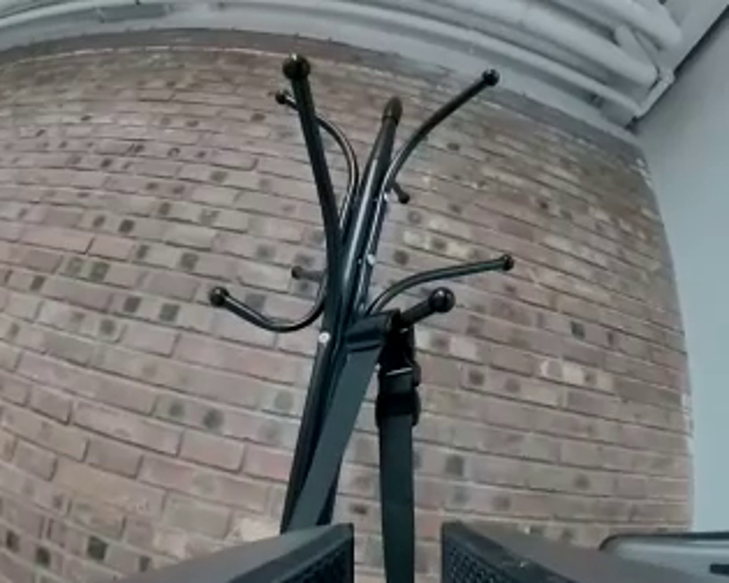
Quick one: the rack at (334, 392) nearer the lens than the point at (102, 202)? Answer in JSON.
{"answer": true}
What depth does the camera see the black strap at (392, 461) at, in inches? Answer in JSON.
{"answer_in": 10.3}
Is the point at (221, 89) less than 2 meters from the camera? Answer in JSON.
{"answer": true}
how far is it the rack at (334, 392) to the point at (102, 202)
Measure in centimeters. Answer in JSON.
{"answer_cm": 82.3}
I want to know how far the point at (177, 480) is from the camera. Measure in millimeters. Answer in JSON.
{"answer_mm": 515}
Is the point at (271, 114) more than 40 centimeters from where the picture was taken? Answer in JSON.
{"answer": true}
